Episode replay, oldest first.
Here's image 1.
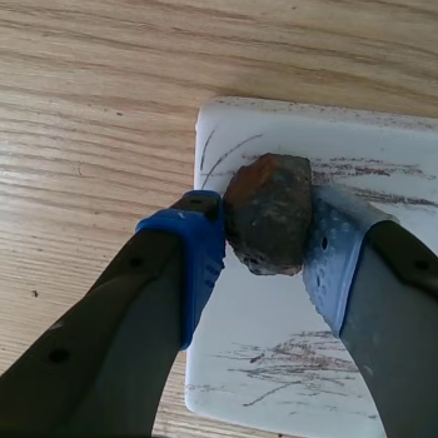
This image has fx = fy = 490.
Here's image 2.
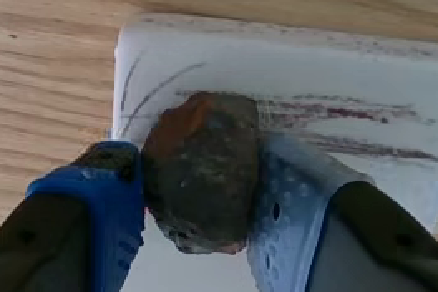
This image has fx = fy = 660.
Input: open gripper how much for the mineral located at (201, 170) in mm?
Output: About 22 mm across.
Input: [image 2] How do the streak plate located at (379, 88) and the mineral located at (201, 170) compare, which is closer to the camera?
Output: It looks like the streak plate is nearer.
